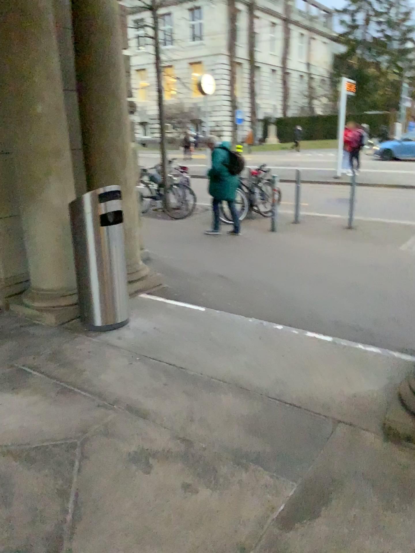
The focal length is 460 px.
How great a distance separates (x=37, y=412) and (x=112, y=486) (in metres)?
0.73

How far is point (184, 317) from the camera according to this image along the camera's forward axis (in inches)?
141

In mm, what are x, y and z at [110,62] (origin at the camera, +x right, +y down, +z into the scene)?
(-759, -1637, 3611)

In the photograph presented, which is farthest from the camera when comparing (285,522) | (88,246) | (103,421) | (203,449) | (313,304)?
(313,304)

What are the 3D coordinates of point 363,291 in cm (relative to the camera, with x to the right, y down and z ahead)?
(155, 21, 453)

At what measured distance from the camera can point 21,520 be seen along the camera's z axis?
172cm

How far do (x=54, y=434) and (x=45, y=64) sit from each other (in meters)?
2.46

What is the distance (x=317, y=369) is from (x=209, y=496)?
1.18 m

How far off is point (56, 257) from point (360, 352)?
2.29m

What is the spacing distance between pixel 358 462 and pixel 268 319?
202 cm

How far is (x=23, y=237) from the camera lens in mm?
3582

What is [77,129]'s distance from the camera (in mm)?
4031

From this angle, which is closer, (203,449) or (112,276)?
(203,449)

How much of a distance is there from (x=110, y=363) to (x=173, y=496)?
1217 mm

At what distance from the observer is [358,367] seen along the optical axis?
2.76 m

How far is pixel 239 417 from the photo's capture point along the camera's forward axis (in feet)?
7.53

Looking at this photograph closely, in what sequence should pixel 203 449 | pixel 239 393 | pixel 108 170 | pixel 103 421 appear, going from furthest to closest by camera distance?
pixel 108 170
pixel 239 393
pixel 103 421
pixel 203 449

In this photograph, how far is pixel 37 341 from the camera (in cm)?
321

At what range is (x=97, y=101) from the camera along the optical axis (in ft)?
12.2

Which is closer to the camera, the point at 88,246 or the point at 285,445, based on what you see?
the point at 285,445

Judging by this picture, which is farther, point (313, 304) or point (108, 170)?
point (313, 304)

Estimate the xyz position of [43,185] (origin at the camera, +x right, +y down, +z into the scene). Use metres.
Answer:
(-1.20, -0.62, 3.37)

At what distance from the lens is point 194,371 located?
2.75 meters
